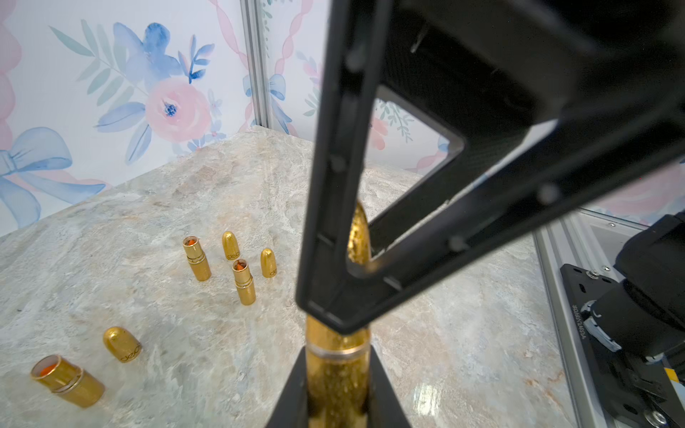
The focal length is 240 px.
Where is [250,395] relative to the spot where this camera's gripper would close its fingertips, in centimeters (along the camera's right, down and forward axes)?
(-7.9, 10.1, 12.2)

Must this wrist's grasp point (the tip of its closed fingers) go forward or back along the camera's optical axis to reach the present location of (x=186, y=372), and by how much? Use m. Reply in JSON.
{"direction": "forward", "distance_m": 0.134}

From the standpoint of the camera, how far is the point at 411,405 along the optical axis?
8.45 inches

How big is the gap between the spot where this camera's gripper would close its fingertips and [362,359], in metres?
0.022

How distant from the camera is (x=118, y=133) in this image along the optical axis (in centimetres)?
44.2

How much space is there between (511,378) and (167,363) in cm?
33.5

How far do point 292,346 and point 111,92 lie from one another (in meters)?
0.506

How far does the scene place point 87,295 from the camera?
28.3 cm

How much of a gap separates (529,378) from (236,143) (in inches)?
24.23

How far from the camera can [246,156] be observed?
0.523 meters

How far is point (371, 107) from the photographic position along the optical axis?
42mm

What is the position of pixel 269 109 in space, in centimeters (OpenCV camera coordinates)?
(-19.8, -29.1, 69.7)

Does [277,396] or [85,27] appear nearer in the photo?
[277,396]

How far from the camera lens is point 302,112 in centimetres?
66.2

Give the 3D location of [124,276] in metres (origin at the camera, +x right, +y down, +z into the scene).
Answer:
(-0.268, 0.071, 0.301)

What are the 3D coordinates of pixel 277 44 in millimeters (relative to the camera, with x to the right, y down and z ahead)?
(-148, -392, 585)

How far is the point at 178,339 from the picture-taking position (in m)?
0.250

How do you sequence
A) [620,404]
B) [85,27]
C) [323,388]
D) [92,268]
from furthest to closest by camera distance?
[85,27] > [92,268] > [620,404] > [323,388]

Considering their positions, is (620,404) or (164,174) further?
(164,174)

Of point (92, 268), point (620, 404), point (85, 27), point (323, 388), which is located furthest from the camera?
point (85, 27)

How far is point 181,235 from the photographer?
0.354 meters

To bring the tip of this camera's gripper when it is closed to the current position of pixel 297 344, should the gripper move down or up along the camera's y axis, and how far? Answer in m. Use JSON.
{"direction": "down", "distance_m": 0.074}

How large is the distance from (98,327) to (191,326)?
0.321 feet

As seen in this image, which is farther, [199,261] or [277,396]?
[199,261]

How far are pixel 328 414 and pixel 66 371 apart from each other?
0.238 metres

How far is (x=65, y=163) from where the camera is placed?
0.389 m

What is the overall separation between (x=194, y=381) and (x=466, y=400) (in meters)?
0.252
